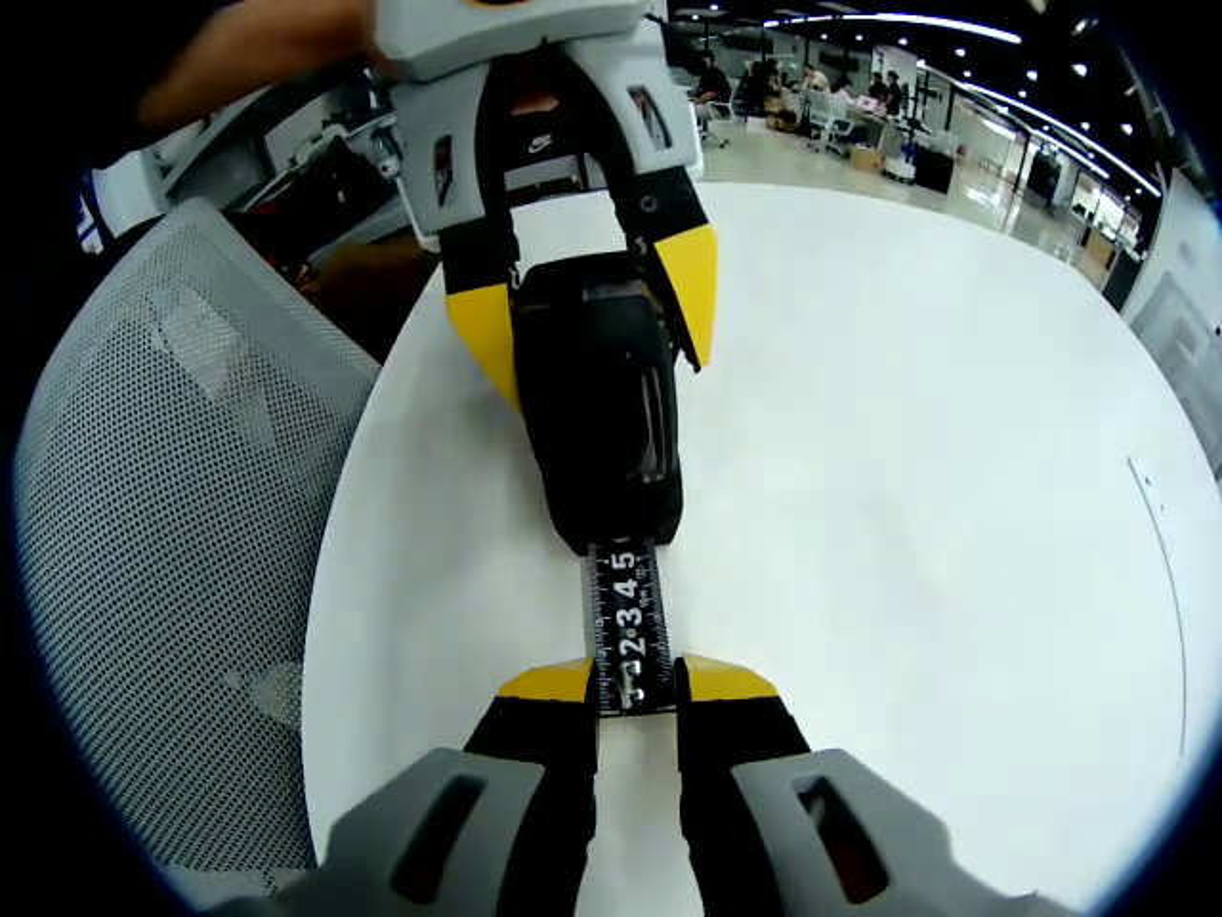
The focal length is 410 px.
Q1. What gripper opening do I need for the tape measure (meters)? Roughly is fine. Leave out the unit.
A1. 0.02

